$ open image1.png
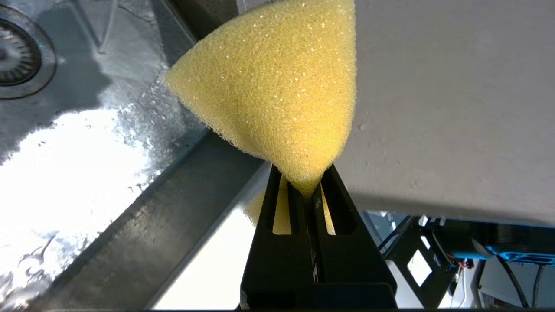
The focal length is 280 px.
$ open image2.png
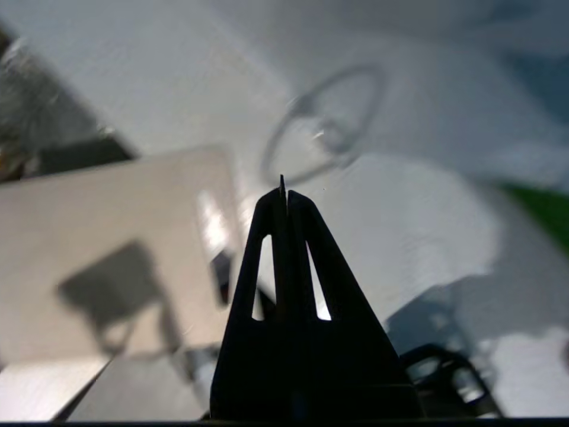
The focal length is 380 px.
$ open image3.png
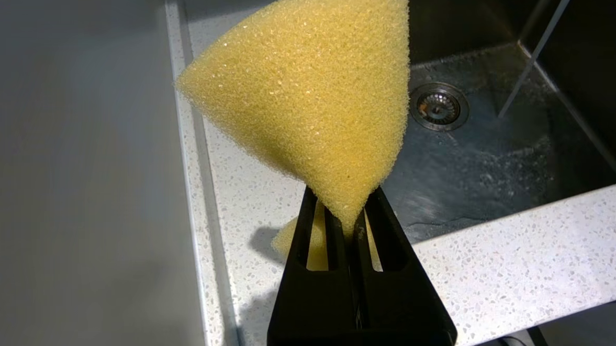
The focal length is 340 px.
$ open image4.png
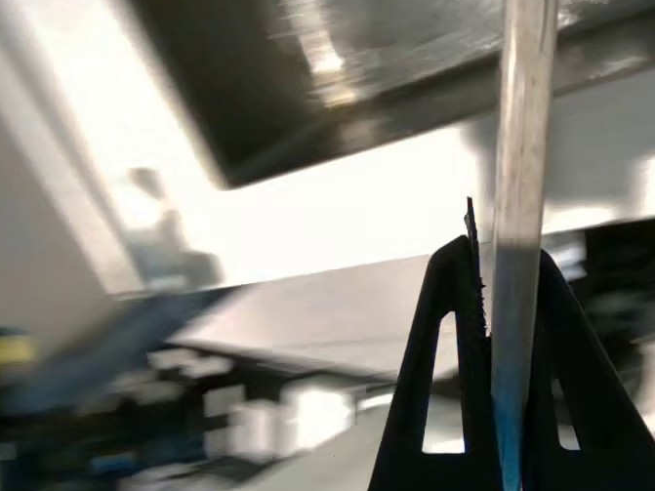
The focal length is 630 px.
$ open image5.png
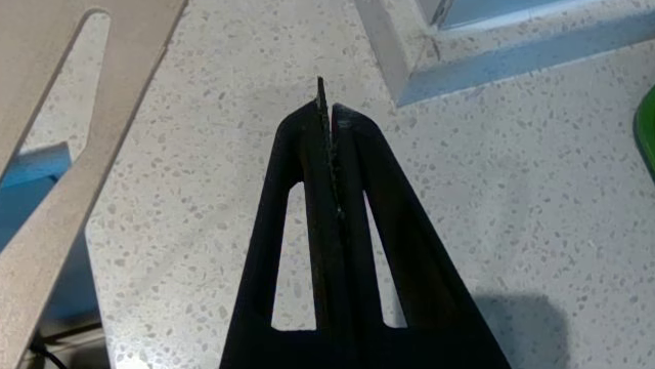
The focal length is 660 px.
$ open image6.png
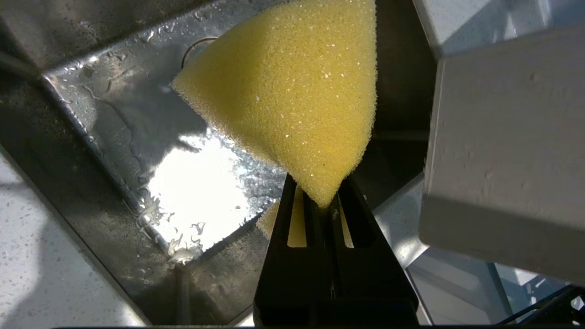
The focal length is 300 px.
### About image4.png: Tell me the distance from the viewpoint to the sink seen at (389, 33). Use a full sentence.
The sink seen at (389, 33) appears at a camera distance of 722 millimeters.

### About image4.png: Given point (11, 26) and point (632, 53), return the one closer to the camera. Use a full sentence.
Weighing point (11, 26) against point (632, 53) for camera distance, the nearer is point (632, 53).

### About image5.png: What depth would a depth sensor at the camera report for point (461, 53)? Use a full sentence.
Looking through the camera, point (461, 53) is about 348 millimeters away.

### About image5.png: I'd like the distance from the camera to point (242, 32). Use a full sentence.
The z-distance from the camera to point (242, 32) is 362 millimeters.

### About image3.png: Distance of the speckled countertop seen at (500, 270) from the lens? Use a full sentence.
Looking through the camera, the speckled countertop seen at (500, 270) is about 315 millimeters away.

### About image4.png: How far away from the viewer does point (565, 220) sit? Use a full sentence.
Looking through the camera, point (565, 220) is about 451 millimeters away.

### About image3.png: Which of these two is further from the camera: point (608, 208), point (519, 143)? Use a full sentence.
From the camera's viewpoint, the farther of point (608, 208) and point (519, 143) is point (519, 143).

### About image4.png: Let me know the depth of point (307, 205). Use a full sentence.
In camera coordinates, point (307, 205) has a depth of 590 millimeters.

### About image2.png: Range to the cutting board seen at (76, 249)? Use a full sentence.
The z-distance from the camera to the cutting board seen at (76, 249) is 462 millimeters.

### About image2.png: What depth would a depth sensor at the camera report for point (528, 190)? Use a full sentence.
In camera coordinates, point (528, 190) has a depth of 464 millimeters.

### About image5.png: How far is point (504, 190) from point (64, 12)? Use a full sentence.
Measured in 3D, the distance from point (504, 190) to point (64, 12) is 260 millimeters.

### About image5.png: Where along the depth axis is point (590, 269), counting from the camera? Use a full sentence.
The z-distance from the camera to point (590, 269) is 352 millimeters.

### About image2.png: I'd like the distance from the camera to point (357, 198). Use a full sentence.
Along the camera's viewing axis, point (357, 198) is 473 millimeters out.

